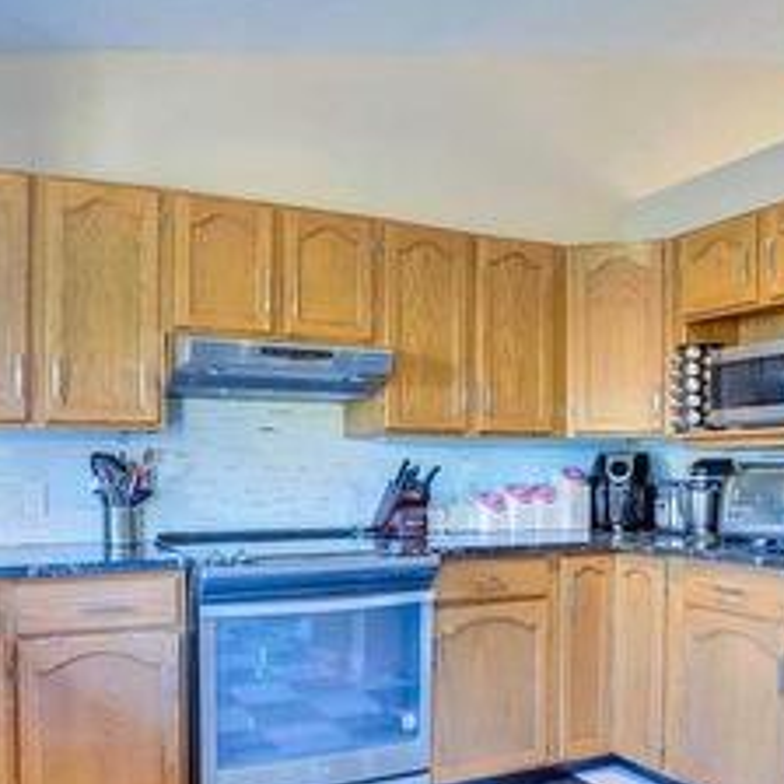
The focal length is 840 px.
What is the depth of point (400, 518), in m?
3.131
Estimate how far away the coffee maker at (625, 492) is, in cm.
342.8
